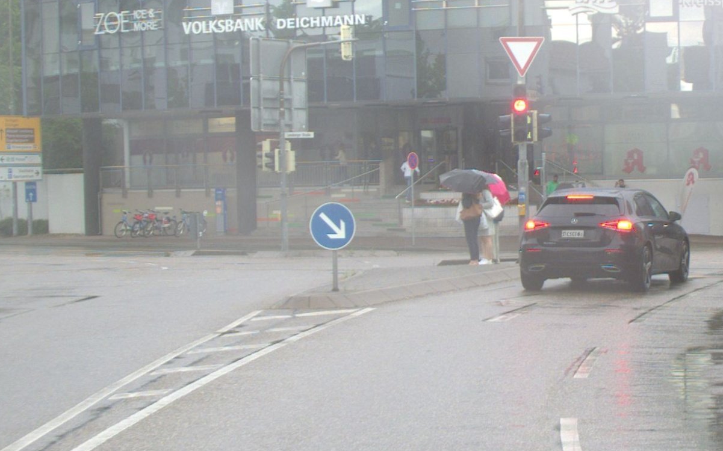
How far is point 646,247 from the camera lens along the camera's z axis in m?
28.0

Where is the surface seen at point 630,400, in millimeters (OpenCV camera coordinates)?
(2008, 1295, 15322)

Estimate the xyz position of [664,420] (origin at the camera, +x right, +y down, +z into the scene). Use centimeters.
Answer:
(202, 130, 1370)

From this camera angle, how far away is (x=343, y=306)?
80.9 feet

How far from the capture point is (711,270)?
33974 mm

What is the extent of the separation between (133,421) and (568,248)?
15291mm

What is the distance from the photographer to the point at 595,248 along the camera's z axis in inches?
1111

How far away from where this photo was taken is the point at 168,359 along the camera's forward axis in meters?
18.3

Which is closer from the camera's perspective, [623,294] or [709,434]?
[709,434]

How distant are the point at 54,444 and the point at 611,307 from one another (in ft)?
44.9

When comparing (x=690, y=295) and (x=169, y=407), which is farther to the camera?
(x=690, y=295)

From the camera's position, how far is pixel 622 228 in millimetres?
27948

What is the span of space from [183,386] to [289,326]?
6.23 m

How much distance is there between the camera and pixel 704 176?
74.2 m

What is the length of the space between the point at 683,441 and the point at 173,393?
4284 mm

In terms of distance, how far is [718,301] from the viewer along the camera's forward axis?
26.3 meters

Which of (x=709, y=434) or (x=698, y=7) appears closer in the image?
(x=709, y=434)

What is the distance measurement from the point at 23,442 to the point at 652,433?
392cm

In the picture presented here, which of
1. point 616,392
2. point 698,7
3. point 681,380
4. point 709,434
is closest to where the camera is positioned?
point 709,434

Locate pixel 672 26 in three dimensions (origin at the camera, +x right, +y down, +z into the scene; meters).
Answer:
(11.05, -7.03, 73.09)

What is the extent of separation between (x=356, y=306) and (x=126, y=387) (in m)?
9.68

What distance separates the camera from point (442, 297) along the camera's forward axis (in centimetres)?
2679

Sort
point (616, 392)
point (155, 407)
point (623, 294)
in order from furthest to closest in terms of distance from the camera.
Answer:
1. point (623, 294)
2. point (616, 392)
3. point (155, 407)
